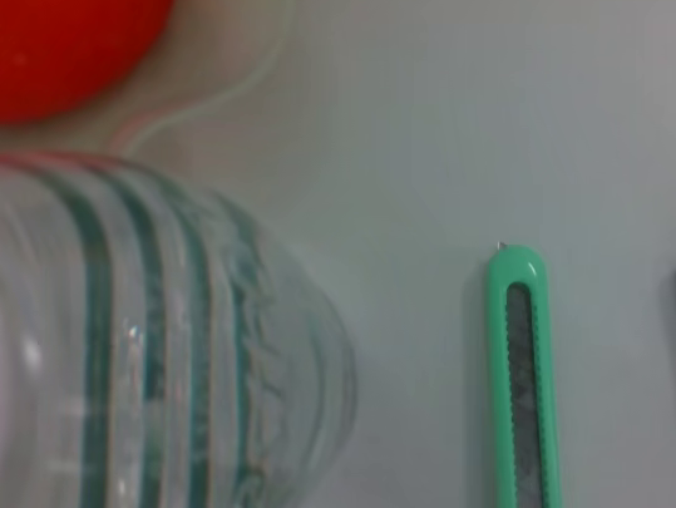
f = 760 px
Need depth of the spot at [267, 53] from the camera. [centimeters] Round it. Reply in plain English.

The camera sees the spot at [267, 53] at a depth of 22 cm.

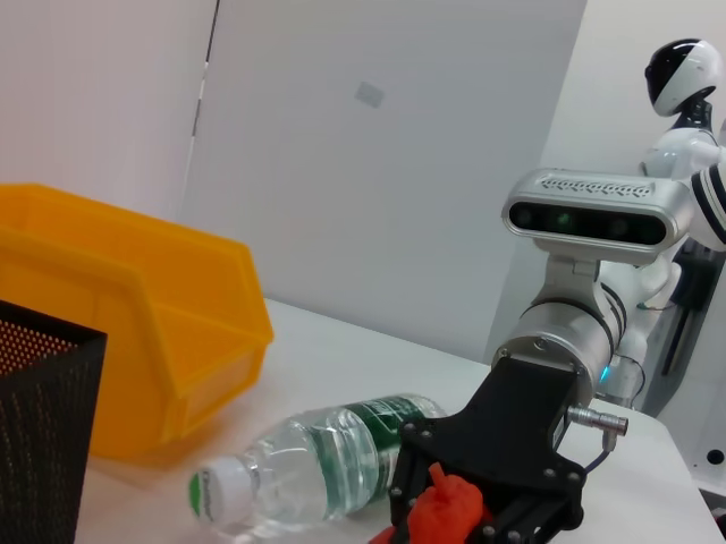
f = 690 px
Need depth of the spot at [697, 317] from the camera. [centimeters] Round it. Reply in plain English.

The camera sees the spot at [697, 317] at a depth of 187 cm.

